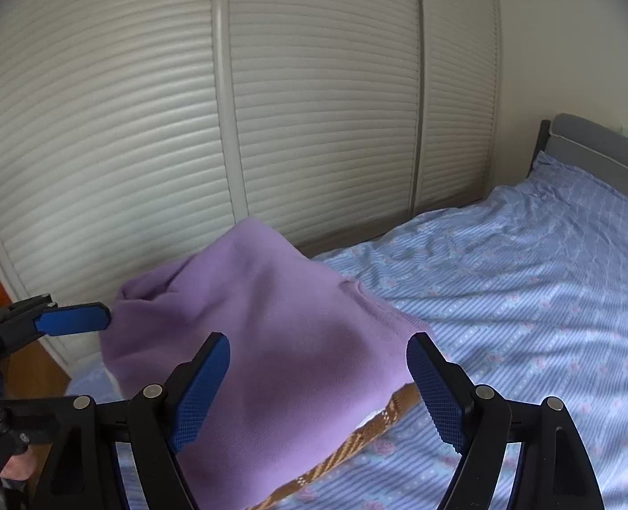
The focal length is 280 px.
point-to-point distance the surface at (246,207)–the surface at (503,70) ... 188.0 cm.
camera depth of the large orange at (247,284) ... Not in view.
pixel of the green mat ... No green mat in this image.
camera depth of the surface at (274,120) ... 76.2 cm.
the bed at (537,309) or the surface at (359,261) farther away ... The surface at (359,261).
